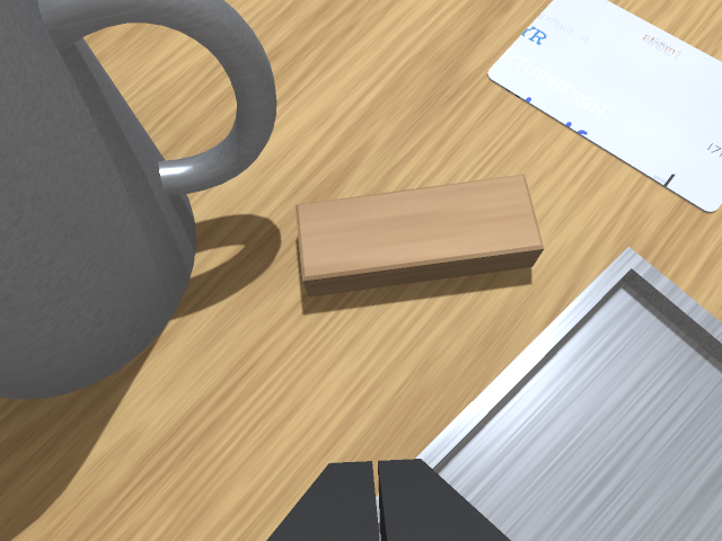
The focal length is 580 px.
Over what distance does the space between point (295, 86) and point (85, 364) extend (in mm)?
114

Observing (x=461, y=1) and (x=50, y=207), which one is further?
(x=461, y=1)

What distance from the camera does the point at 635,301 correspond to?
0.168 metres

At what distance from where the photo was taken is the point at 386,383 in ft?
0.544

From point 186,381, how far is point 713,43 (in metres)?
0.209

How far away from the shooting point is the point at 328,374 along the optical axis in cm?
16.8

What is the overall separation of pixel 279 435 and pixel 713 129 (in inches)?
6.61

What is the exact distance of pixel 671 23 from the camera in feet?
0.679

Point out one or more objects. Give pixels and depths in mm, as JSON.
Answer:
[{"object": "block", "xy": [417, 234], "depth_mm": 165}, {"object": "card", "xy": [624, 92], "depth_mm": 196}]

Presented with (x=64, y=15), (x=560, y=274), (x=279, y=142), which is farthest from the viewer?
(x=279, y=142)

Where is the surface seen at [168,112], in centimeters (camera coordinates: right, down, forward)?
(-6.7, -5.5, 20.3)

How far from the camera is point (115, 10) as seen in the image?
10.4cm

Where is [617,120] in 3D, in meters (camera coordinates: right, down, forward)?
(0.085, -0.050, 0.193)

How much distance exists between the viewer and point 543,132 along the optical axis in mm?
193

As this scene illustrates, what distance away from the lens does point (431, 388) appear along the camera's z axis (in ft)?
0.541

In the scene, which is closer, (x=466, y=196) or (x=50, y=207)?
(x=50, y=207)

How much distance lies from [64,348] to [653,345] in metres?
0.156

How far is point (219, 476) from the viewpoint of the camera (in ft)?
0.522
